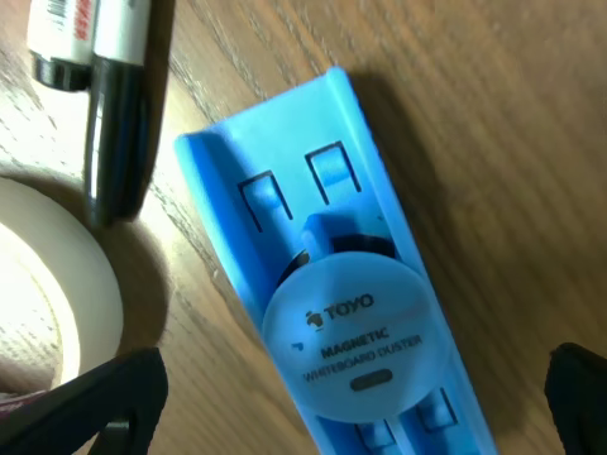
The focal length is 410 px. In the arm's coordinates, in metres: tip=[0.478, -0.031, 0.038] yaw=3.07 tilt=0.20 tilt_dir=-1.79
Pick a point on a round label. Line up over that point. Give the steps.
Round label: pixel (355, 340)
Going straight down, the gripper lands at: (347, 334)
Error right in the picture ≈ 0.002 m
Error up in the picture ≈ -0.002 m
Picture right, in the arm's axes = (cos(yaw), sin(yaw)) = (cos(3.07), sin(3.07)) = (-0.997, 0.072)
Picture up, in the arm's axes = (-sin(yaw), cos(yaw)) = (-0.072, -0.997)
Move = error right · picture right + error up · picture up = 0.002 · (-0.997, 0.072) + (-0.002) · (-0.072, -0.997) = (-0.002, 0.002) m
Target = tip + move = (0.478, -0.031) + (-0.002, 0.002) = (0.476, -0.029) m
Length of the move = √((-0.002)² + 0.002²) = 0.003 m
Lined up already (within 0.02 m)? 0.003 < 0.02, so yes
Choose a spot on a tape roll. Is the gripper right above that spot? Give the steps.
Tape roll: pixel (43, 240)
Going straight down, the gripper lands at: (347, 334)
Error right in the picture ≈ -0.090 m
Error up in the picture ≈ 0.023 m
Picture right, in the arm's axes = (cos(yaw), sin(yaw)) = (cos(3.07), sin(3.07)) = (-0.997, 0.072)
Picture up, in the arm's axes = (-sin(yaw), cos(yaw)) = (-0.072, -0.997)
Move = error right · picture right + error up · picture up = -0.090 · (-0.997, 0.072) + 0.023 · (-0.072, -0.997) = (0.088, -0.029) m
Target = tip + move = (0.478, -0.031) + (0.088, -0.029) = (0.566, -0.060) m
Length of the move = √(0.088² + (-0.029)²) = 0.093 m
Lined up (within 0.02 m)? 0.093 ≥ 0.02, so no
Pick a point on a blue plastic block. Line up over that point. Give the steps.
Blue plastic block: pixel (301, 215)
Going straight down, the gripper lands at: (347, 334)
Error right in the picture ≈ -0.014 m
Error up in the picture ≈ 0.030 m
Picture right, in the arm's axes = (cos(yaw), sin(yaw)) = (cos(3.07), sin(3.07)) = (-0.997, 0.072)
Picture up, in the arm's axes = (-sin(yaw), cos(yaw)) = (-0.072, -0.997)
Move = error right · picture right + error up · picture up = -0.014 · (-0.997, 0.072) + 0.030 · (-0.072, -0.997) = (0.012, -0.031) m
Target = tip + move = (0.478, -0.031) + (0.012, -0.031) = (0.490, -0.062) m
Length of the move = √(0.012² + (-0.031)²) = 0.033 m
Lined up already (within 0.02 m)? 0.033 ≥ 0.02, so no
